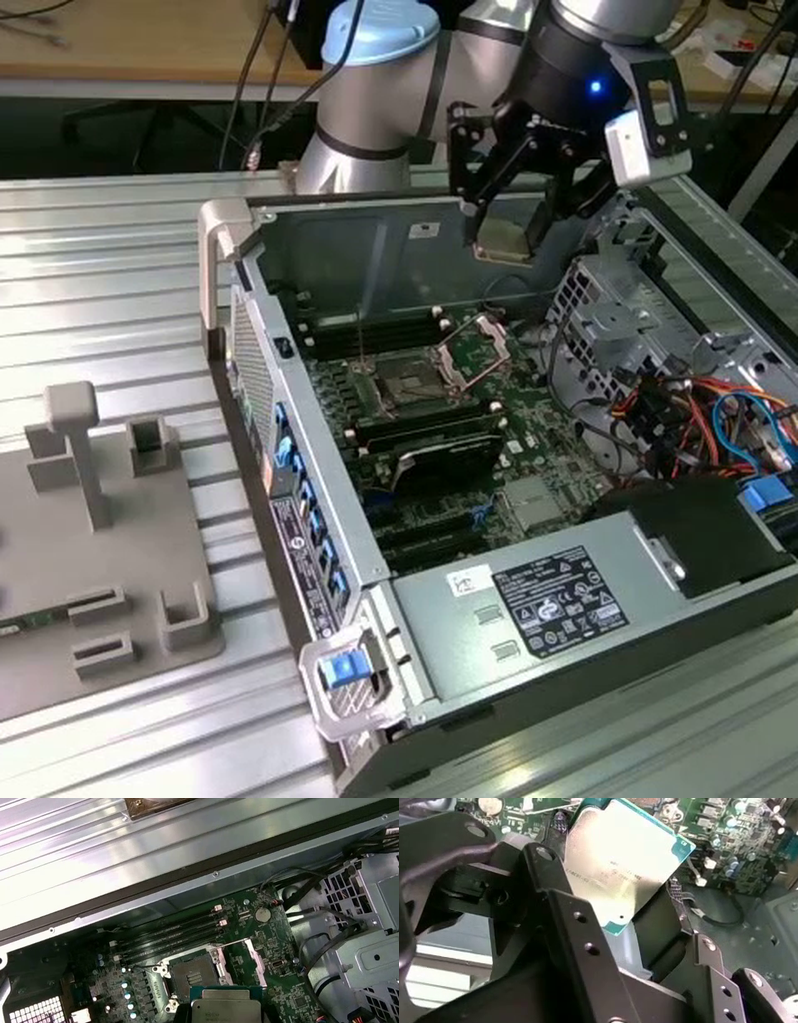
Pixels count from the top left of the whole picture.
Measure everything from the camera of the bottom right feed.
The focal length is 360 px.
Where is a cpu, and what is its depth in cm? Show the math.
Position in the image: (624, 861)
Edge pixels: (573, 822), (656, 891)
Size in the image = sqrt((656 - 573)**2 + (891 - 822)**2) = 108 px
True size ~ 4.5 cm
Distance from the camera = focal length * true size / size in the image = 360 * 4.5 / 108 = 15.0 cm
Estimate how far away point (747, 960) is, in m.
0.295
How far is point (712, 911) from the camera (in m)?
0.334
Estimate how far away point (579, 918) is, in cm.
9.3
